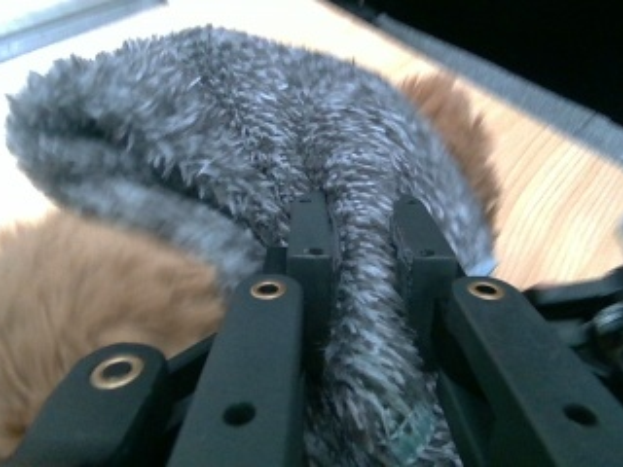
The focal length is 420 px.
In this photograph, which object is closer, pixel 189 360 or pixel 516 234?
pixel 189 360

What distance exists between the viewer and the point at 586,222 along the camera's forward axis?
305 mm

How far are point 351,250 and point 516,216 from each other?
25.4 cm

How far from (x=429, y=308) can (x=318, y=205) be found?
36mm

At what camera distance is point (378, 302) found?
88 millimetres

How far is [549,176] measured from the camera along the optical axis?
0.33 meters

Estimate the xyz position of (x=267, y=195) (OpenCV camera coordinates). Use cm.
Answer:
(-1.3, -1.1, 12.8)

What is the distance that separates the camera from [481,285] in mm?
77

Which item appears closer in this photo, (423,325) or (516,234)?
(423,325)

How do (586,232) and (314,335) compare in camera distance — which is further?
(586,232)

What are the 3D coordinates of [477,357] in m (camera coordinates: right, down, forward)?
(0.026, 0.019, 0.064)

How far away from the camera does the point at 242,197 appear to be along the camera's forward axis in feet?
0.42

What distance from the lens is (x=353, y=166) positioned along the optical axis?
0.379ft

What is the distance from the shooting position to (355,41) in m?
0.43

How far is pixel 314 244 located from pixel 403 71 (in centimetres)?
36.8

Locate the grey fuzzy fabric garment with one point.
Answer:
[236,125]

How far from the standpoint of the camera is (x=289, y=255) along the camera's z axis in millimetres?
85
